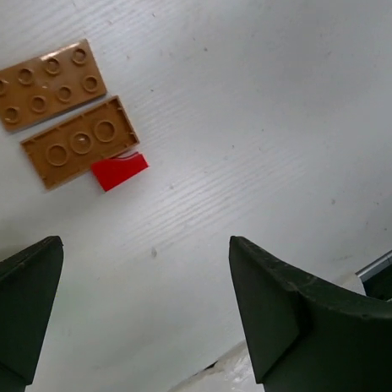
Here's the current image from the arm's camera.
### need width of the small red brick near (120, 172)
1.6 centimeters

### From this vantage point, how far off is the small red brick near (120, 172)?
20.4 centimeters

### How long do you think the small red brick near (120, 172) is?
3.2 centimeters

